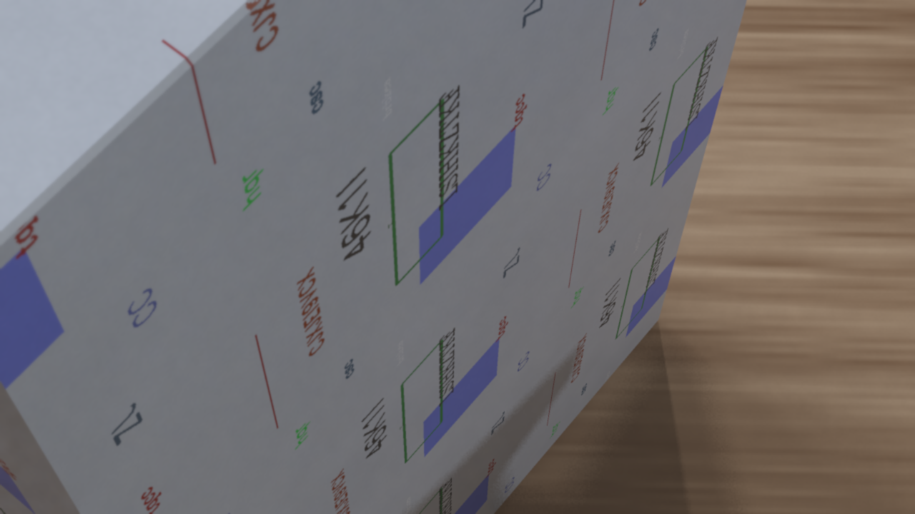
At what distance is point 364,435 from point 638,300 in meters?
0.160

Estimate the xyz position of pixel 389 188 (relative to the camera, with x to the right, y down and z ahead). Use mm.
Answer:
(-10, -10, 261)

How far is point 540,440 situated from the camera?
48.2 centimetres

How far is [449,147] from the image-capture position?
0.272 metres

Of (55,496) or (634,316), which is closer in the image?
(55,496)

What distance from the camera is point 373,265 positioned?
0.906 ft

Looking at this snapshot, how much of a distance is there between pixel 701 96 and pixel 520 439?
0.116m

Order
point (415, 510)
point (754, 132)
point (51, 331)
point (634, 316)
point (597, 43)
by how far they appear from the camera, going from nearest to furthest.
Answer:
point (51, 331) < point (597, 43) < point (415, 510) < point (634, 316) < point (754, 132)

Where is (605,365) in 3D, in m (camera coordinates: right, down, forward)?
(0.043, 0.031, 0.494)

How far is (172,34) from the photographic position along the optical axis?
18.8 cm

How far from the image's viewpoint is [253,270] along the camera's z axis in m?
0.236

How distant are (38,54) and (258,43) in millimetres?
25

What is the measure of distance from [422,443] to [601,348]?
111 millimetres

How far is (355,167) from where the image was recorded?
24.4 centimetres

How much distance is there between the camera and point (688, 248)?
532 millimetres

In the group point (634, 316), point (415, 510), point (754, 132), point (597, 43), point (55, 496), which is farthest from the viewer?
point (754, 132)

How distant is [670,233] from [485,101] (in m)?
0.192

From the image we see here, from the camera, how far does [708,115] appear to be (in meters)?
0.407

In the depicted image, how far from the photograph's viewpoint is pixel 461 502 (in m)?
0.445

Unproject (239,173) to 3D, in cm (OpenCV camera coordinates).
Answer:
(-2.7, -1.0, 21.4)

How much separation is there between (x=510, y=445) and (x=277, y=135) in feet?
0.813

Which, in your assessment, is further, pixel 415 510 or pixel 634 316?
pixel 634 316

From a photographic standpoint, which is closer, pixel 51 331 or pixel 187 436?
pixel 51 331
